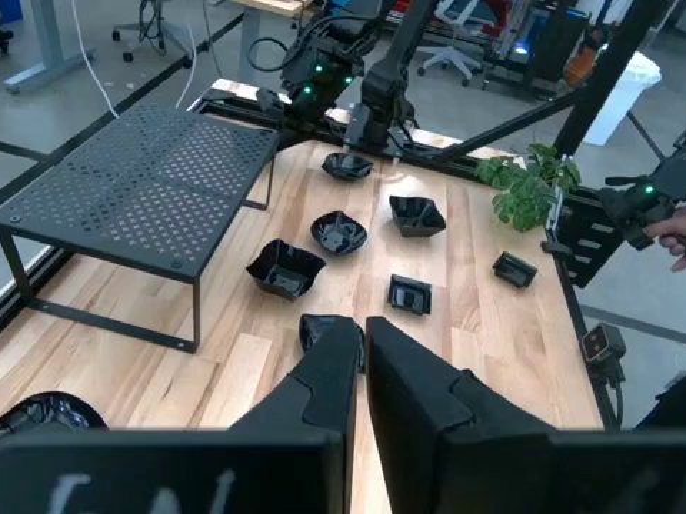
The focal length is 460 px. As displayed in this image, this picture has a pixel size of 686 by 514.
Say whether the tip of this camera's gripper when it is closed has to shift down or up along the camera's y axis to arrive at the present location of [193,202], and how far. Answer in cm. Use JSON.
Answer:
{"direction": "up", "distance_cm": 8.2}

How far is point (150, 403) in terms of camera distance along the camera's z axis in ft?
1.546

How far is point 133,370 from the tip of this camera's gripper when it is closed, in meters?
0.462

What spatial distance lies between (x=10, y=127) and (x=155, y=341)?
89.43 inches

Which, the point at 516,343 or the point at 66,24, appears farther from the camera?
the point at 66,24

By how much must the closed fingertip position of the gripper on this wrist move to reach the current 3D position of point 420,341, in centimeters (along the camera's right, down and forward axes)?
(9.8, 9.3, 51.2)

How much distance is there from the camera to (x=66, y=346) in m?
0.496

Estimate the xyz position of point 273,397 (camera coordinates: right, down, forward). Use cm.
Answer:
(-1.0, 2.1, 6.7)

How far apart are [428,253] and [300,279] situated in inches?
9.51

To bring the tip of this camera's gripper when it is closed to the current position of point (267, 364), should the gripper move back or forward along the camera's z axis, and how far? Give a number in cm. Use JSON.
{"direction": "forward", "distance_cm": 43.0}

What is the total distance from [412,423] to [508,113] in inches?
151.01

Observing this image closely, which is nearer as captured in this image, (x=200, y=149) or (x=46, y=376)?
(x=46, y=376)

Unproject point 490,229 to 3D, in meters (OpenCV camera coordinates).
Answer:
(0.269, -0.051, 0.861)

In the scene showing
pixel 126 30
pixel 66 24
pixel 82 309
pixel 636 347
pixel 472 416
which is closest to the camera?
pixel 472 416

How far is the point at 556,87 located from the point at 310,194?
12.627 feet

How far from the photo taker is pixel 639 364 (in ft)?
6.376

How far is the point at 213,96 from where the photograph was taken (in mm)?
981

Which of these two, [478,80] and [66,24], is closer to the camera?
[66,24]

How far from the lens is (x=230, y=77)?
2.905m

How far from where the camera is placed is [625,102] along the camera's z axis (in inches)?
129.63

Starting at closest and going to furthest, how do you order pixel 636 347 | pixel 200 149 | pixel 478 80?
1. pixel 200 149
2. pixel 636 347
3. pixel 478 80

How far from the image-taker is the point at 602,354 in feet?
2.072

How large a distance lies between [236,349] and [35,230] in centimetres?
24.6

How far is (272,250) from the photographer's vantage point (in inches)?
24.91

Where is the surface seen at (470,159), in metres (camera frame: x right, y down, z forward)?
(0.270, -0.208, 0.997)

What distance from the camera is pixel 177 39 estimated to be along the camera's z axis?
3.077 meters

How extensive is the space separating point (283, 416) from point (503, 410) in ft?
0.099
